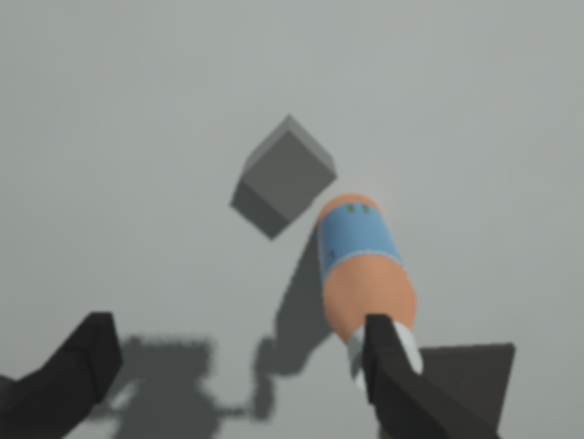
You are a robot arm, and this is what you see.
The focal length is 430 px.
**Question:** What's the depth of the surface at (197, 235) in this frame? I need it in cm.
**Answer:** Roughly 30.3 cm.

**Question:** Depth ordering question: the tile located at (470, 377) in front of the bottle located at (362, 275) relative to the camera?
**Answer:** No.

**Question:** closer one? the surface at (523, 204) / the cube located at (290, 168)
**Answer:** The cube located at (290, 168) is nearer the lens.

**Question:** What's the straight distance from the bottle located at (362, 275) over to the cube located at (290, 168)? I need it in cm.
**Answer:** The distance is about 7.5 cm.

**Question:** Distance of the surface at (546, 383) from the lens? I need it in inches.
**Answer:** It's 14.3 in away.

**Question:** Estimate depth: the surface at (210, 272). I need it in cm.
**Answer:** 31.6 cm.

